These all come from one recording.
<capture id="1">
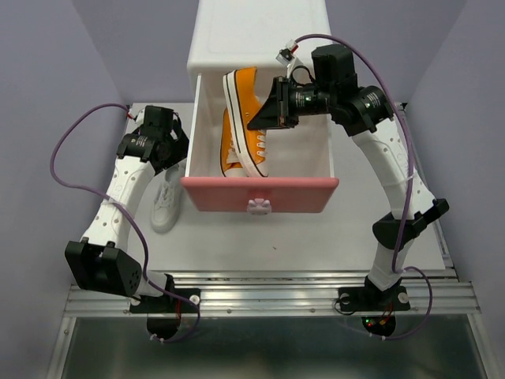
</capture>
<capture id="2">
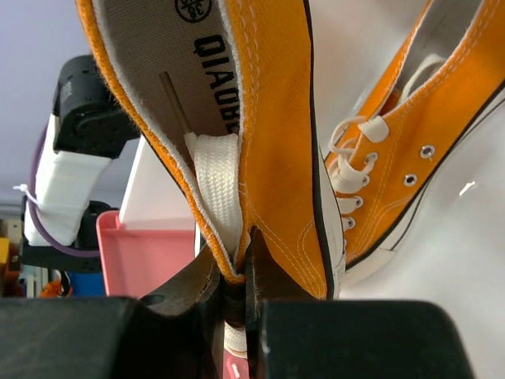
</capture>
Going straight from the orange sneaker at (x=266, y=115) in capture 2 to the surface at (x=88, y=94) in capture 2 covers 22.0 cm.
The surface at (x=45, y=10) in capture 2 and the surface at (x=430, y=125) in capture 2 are 61.1 cm apart.
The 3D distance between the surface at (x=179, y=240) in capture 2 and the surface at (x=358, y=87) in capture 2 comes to 20.5 cm.
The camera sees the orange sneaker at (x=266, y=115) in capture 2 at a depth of 10.3 cm.
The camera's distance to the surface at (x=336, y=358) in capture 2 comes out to 3.0 cm.
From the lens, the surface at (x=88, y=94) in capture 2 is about 26.5 cm away.
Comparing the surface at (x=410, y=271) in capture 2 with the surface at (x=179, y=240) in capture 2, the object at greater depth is the surface at (x=179, y=240) in capture 2.
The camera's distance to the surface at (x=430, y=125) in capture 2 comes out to 17.9 cm.
